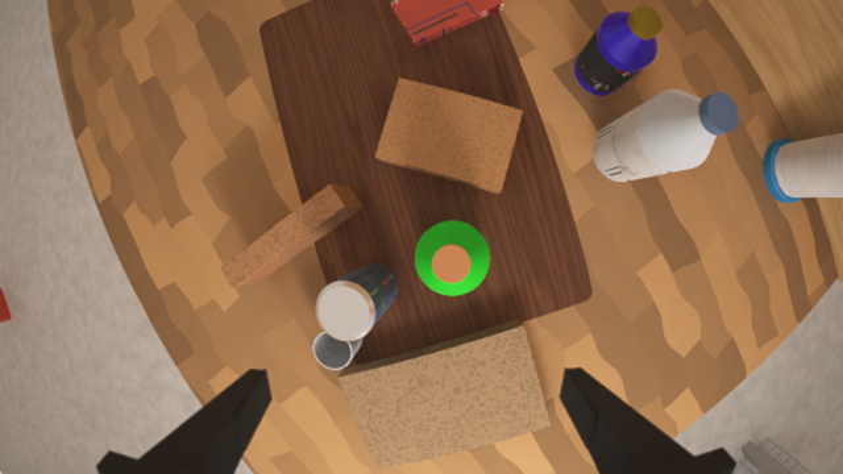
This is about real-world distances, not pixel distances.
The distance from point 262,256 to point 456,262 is 20.7 centimeters.
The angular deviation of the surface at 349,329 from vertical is 89°.
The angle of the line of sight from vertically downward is 6°.
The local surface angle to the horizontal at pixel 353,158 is 0°.
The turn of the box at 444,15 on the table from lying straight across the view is 26°.
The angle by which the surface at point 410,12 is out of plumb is 90°.
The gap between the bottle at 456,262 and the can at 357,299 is 3.9 centimeters.
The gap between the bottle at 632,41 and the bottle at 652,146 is 3.5 centimeters.
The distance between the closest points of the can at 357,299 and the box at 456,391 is 6.1 centimeters.
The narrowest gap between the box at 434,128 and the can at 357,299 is 11.3 centimeters.
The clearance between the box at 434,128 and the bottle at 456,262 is 4.0 centimeters.
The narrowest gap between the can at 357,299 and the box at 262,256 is 5.6 centimeters.
